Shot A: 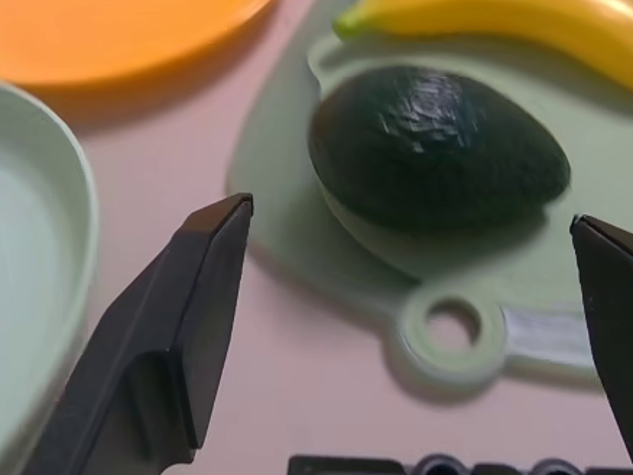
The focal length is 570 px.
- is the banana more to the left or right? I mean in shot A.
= right
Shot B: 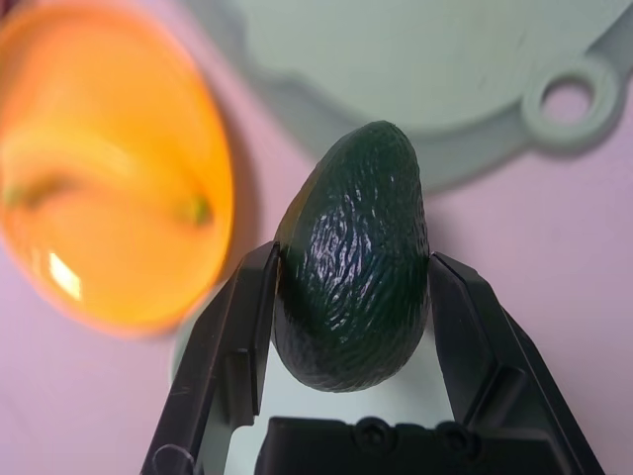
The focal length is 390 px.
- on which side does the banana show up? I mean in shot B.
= left
